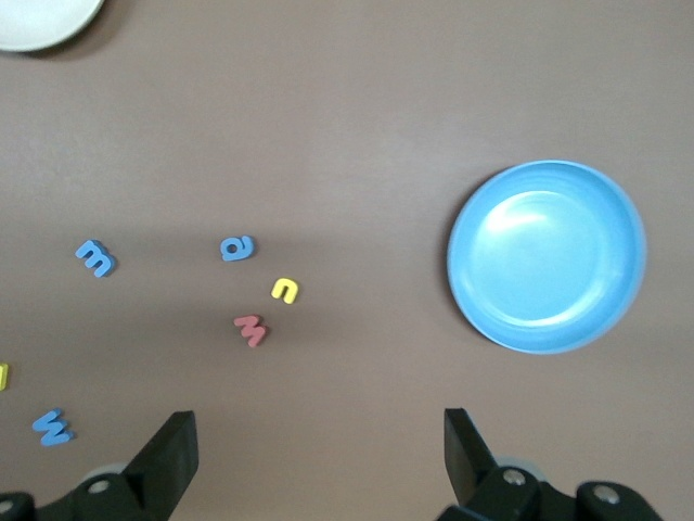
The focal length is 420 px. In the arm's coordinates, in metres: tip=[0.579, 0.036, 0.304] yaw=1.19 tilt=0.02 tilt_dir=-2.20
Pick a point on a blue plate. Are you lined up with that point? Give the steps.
Blue plate: at (548, 243)
Spot straight below the gripper: (341, 288)
Offset right in the picture ≈ 0.217 m
Offset up in the picture ≈ 0.046 m
Picture right, in the arm's axes = (cos(yaw), sin(yaw)) = (cos(1.19), sin(1.19)) = (0.372, 0.928)
Picture up, in the arm's axes = (-sin(yaw), cos(yaw)) = (-0.928, 0.372)
Move = offset right × picture right + offset up × picture up = 0.217 × (0.372, 0.928) + 0.046 × (-0.928, 0.372) = (0.038, 0.218) m
New position = tip + move = (0.579, 0.036) + (0.038, 0.218) = (0.617, 0.254) m
Length of the move = √(0.038² + 0.218²) = 0.221 m
Lined up (within 0.02 m)? 0.221 ≥ 0.02, so no
